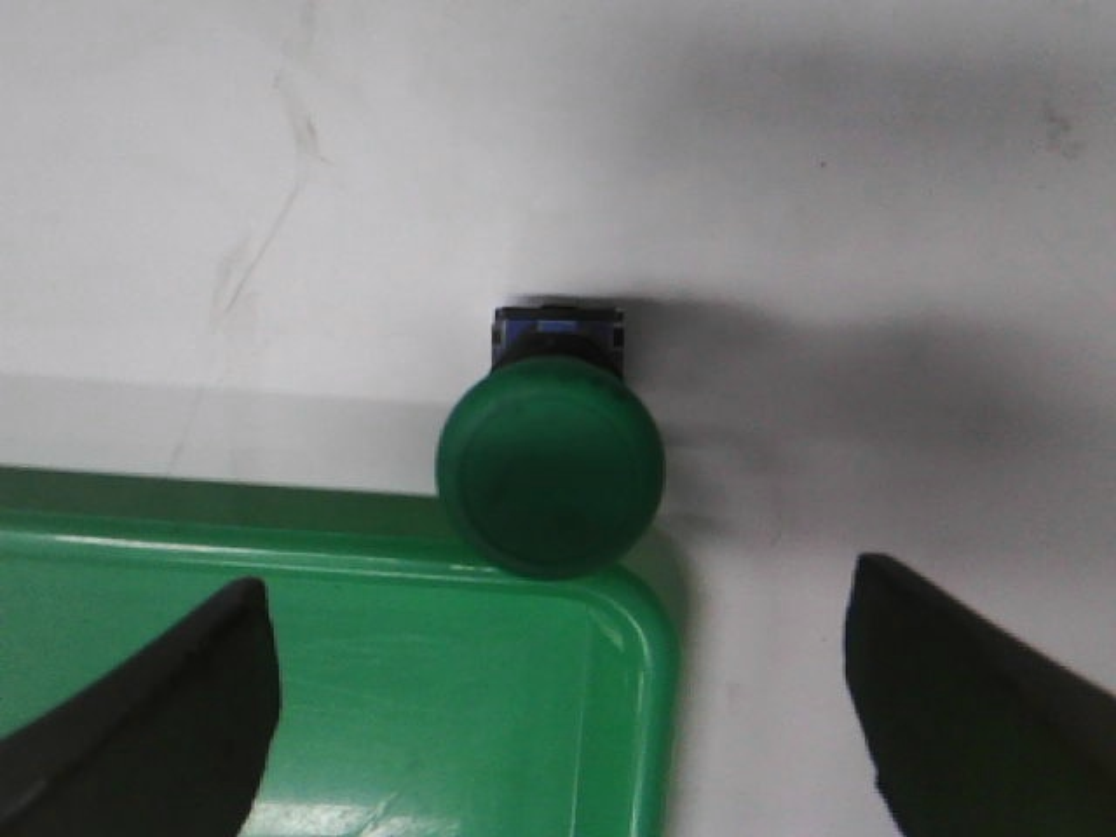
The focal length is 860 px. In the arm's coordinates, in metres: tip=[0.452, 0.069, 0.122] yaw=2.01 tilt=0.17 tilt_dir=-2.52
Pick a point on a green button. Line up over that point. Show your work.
Green button: at (548, 449)
Spot straight below the gripper: (577, 549)
Gap right in the picture ≈ -0.005 m
Gap up in the picture ≈ 0.018 m
Picture right, in the arm's axes = (cos(yaw), sin(yaw)) = (cos(2.01), sin(2.01)) = (-0.425, 0.905)
Picture up, in the arm's axes = (-sin(yaw), cos(yaw)) = (-0.905, -0.425)
Move = gap right × picture right + gap up × picture up = -0.005 × (-0.425, 0.905) + 0.018 × (-0.905, -0.425) = (-0.014, -0.012) m
New position = tip + move = (0.452, 0.069) + (-0.014, -0.012) = (0.438, 0.057) m
Length of the move = √((-0.014)² + (-0.012)²) = 0.018 m
Already lined up (within 0.02 m)? 0.018 < 0.02, so yes
